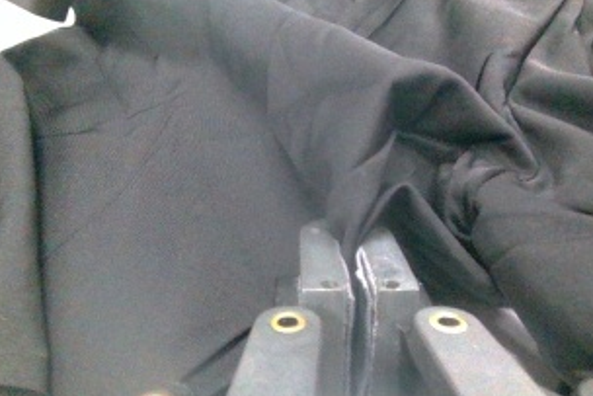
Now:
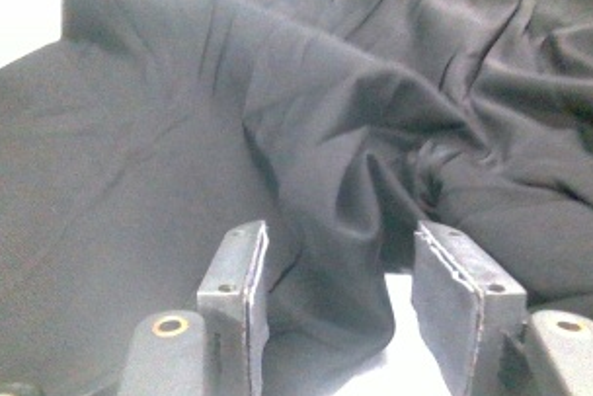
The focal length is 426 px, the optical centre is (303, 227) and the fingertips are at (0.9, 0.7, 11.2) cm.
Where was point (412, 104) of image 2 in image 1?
[452, 110]
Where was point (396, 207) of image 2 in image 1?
[423, 230]
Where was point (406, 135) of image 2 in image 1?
[440, 145]
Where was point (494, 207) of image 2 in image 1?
[546, 239]
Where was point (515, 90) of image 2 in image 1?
[565, 96]
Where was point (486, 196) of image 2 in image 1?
[536, 224]
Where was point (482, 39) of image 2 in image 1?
[524, 36]
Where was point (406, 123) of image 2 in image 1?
[443, 132]
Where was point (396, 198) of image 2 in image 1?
[423, 218]
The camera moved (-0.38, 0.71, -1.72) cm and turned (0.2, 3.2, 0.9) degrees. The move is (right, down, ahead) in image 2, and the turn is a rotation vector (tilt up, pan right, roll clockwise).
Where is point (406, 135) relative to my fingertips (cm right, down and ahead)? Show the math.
Match in image 1: (440, 145)
Lens distortion: small
Corrected for the turn = (440, 145) rotated by (-0.2, -3.2, -0.9) degrees = (413, 146)
Disparity in y = 146 - 135 = 11 px
Pixels from centre = 146 - 227 = -81 px
Depth = (focal length * move down - pixels from centre * move ahead) / disparity = (426 * 0.71 - (-81) * (-1.72)) / 11 = (302.46 - 139.32) / 11 = 163.14 / 11 = 14.8 cm
Right of the camera = (x - centre x) * depth / focal length = (406 - 303) * 14.8 / 426 = 3.6 cm
Down from the camera = (y - centre y) * depth / focal length = (135 - 227) * 14.8 / 426 = -3.2 cm
From the fingertips = (right, down, depth) - fingertips = (3.6, -3.2, 14.8) - (0.9, 0.7, 11.2) = (2.7, -3.9, 3.6) cm
Between the fingers? no
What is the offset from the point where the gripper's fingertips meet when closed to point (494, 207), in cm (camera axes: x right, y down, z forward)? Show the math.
Match in image 1: (546, 239)
Lens distortion: small
Corrected for the turn = (546, 239) rotated by (-0.2, -3.2, -0.9) degrees = (516, 237)
Disparity in y = 237 - 207 = 30 px
Pixels from centre = 237 - 227 = 10 px
Depth = (focal length * move down - pixels from centre * move ahead) / disparity = (426 * 0.71 - 10 * (-1.72)) / 30 = (302.46 - (-17.2)) / 30 = 319.66 / 30 = 10.7 cm
Right of the camera = (x - centre x) * depth / focal length = (494 - 303) * 10.7 / 426 = 4.8 cm
Down from the camera = (y - centre y) * depth / focal length = (207 - 227) * 10.7 / 426 = -0.5 cm
From the fingertips = (right, down, depth) - fingertips = (4.8, -0.5, 10.7) - (0.9, 0.7, 11.2) = (3.9, -1.2, -0.5) cm
Between the fingers? maybe
